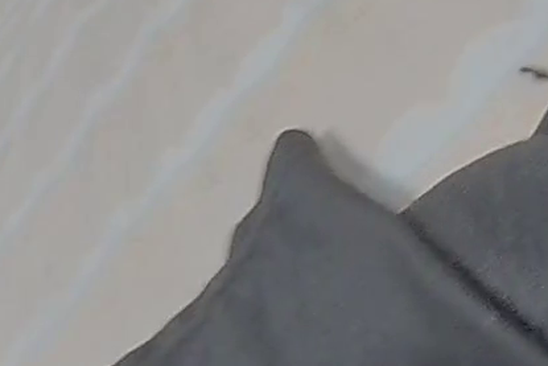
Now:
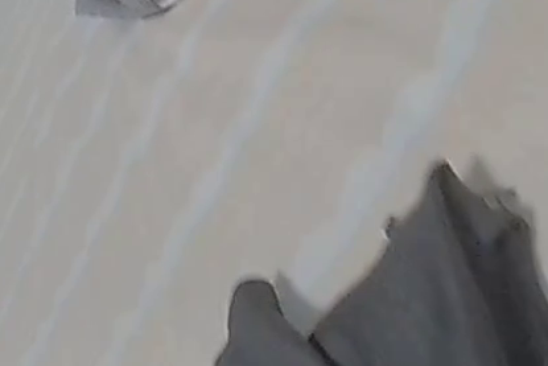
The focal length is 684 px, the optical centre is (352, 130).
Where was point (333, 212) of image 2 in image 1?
[442, 88]
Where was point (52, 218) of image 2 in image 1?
[45, 92]
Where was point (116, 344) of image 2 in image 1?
[113, 233]
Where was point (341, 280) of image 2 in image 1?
[450, 164]
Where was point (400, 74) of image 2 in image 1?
out of view
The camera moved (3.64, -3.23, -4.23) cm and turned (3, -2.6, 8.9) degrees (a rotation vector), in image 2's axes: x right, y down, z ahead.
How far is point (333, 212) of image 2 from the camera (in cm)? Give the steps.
In image 1: (442, 88)
Lens distortion: small
Without the rotation = (442, 88) rotated by (-3, 2.6, -8.9) degrees = (469, 108)
Parallax in x = 469 - 333 = 136 px
Pixels from centre = 469 - 352 = 117 px
Depth = (focal length × move right - pixels from centre × move ahead) / parallax = (684 × 3.64 - 117 × (-4.23)) / 136 = (2489.76 - (-494.91)) / 136 = 2984.67 / 136 = 21.9 cm
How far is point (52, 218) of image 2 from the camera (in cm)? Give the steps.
In image 1: (45, 92)
Lens distortion: too large to triangulate
Depth ≈ 41.5 cm
